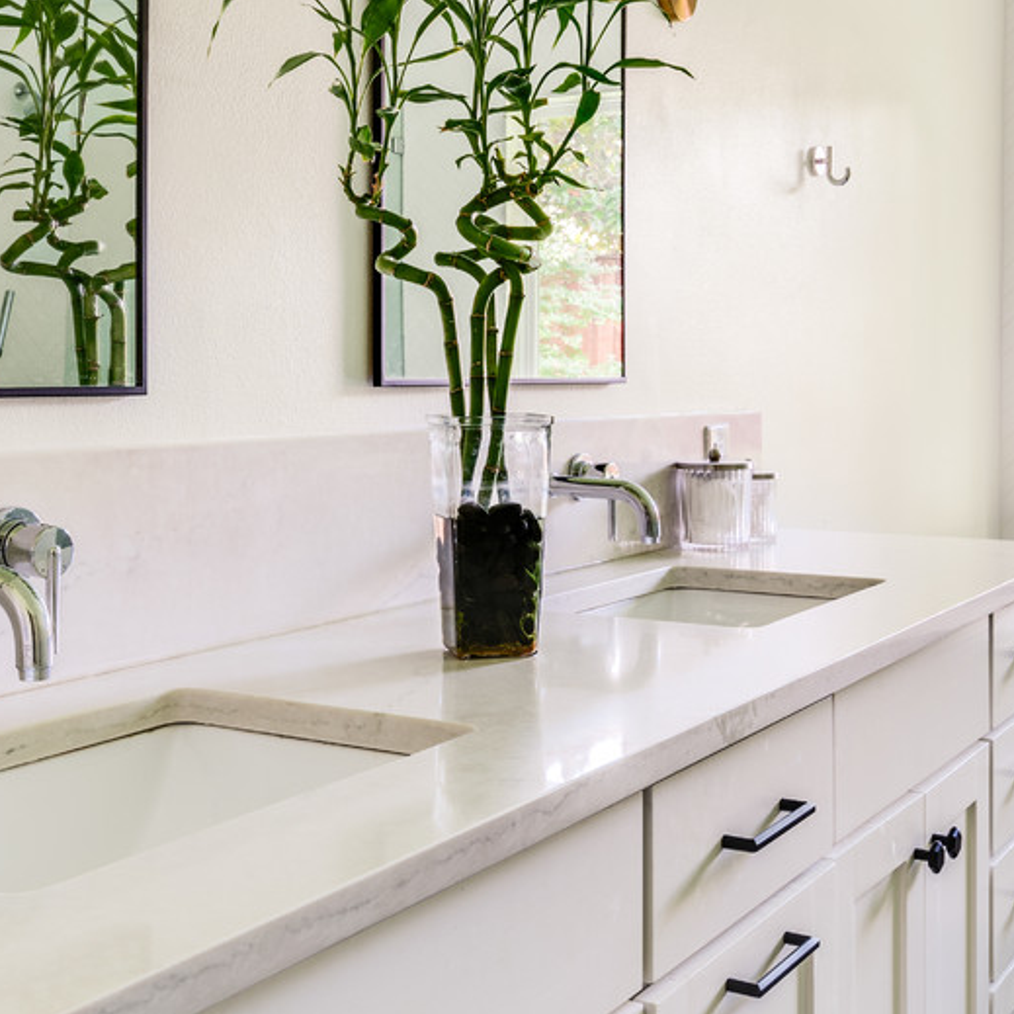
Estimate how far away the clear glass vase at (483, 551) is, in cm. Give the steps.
Opposite edges: (491, 416), (499, 658)
Actual size ≈ 22.8 cm
Size in pixels = √((499 − 491)² + (658 − 416)²) = 242 px
Focal length ≈ 1530 px
Depth = focal length × actual size / size in pixels = 1530 × 22.8 / 242 = 144.1 cm
